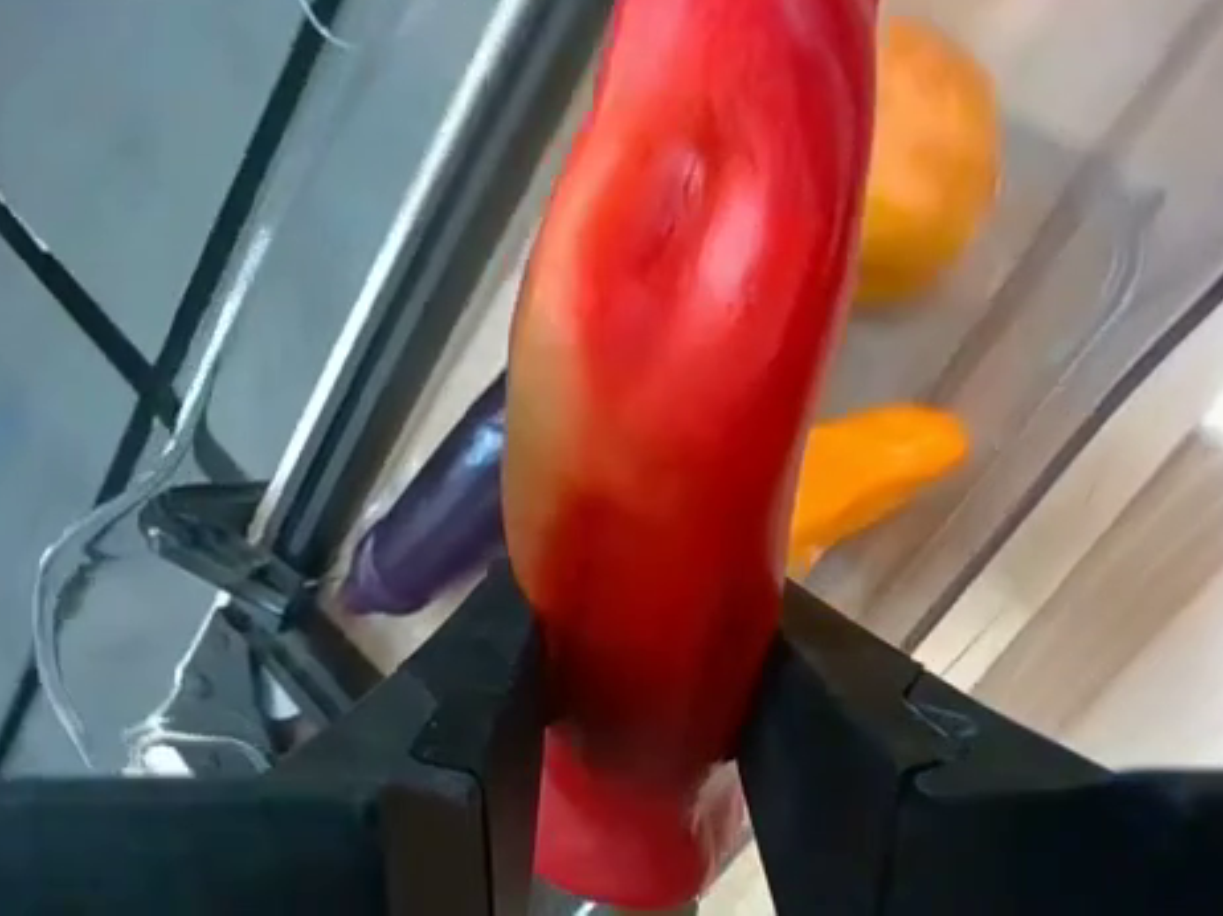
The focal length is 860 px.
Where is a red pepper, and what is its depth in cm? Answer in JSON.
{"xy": [689, 271], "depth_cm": 7.2}
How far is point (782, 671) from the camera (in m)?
0.080
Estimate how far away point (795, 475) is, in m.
0.080
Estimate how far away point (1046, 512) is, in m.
0.200
